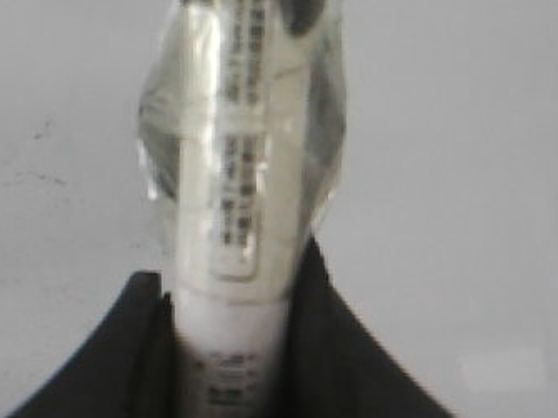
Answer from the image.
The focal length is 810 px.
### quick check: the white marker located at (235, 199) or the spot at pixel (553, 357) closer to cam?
I'd say the white marker located at (235, 199).

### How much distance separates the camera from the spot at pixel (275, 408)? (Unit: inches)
Roughly 4.2 inches.

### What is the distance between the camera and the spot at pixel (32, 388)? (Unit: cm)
The camera is 25.2 centimeters from the spot at pixel (32, 388).

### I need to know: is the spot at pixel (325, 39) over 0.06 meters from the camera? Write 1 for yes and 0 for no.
1

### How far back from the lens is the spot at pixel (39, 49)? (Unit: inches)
Depth: 8.2 inches.

